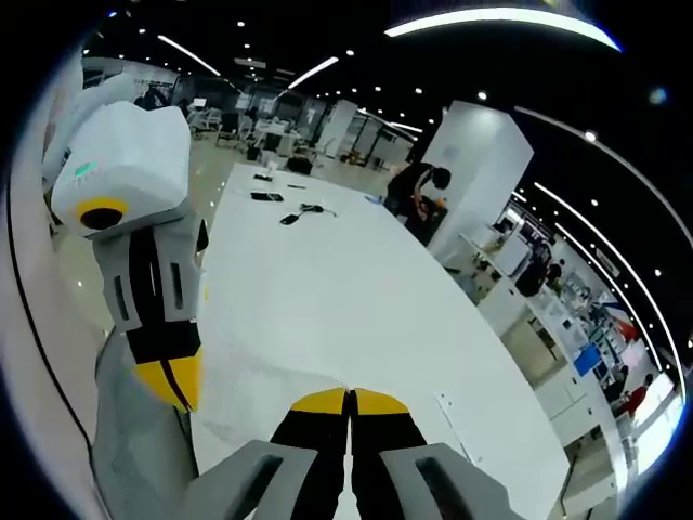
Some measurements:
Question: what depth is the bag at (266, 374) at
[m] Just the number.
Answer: 0.41

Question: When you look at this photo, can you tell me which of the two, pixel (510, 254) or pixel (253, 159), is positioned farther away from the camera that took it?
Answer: pixel (253, 159)

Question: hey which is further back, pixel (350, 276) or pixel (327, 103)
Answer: pixel (327, 103)

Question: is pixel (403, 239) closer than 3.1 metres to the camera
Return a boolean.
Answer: true

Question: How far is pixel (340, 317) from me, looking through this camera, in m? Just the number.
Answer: 0.63

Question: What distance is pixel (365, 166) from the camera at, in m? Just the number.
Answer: 6.45

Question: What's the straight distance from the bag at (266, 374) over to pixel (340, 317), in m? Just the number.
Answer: 0.27

